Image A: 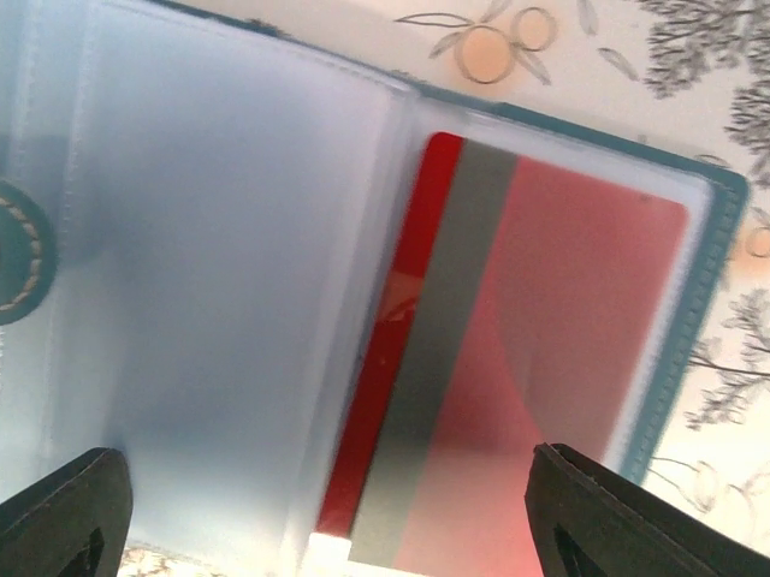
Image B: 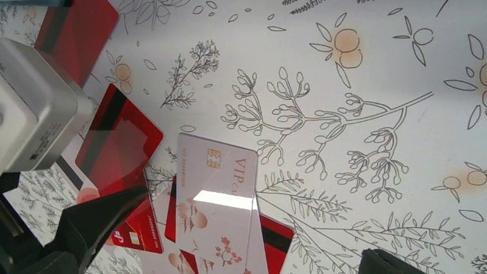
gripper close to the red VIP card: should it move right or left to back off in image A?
left
